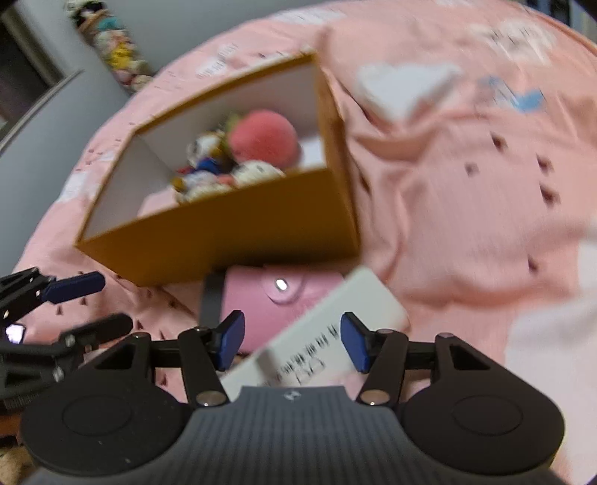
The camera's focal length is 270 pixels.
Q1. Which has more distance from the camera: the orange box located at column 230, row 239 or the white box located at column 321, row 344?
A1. The orange box is the more distant one.

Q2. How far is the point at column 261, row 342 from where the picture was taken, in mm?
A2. About 217mm.

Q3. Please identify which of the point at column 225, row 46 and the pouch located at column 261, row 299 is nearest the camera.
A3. The pouch located at column 261, row 299 is nearer the lens.

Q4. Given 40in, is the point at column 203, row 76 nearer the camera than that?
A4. Yes

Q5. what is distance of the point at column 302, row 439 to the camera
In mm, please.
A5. Roughly 44mm.

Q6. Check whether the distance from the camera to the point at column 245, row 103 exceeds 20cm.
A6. Yes

